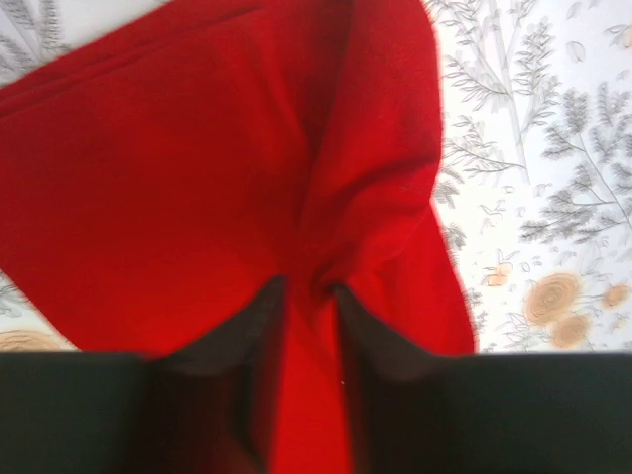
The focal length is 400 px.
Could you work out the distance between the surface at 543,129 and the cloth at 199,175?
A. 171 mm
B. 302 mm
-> A. 171 mm
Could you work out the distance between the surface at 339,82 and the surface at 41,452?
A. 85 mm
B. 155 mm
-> B. 155 mm
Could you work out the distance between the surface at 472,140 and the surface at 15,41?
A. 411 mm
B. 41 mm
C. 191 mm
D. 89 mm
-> C. 191 mm
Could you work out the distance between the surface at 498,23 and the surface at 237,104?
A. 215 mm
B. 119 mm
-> B. 119 mm
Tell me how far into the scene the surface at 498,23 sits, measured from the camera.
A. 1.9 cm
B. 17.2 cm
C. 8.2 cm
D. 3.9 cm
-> B. 17.2 cm
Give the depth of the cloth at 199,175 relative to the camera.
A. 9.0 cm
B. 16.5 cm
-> B. 16.5 cm
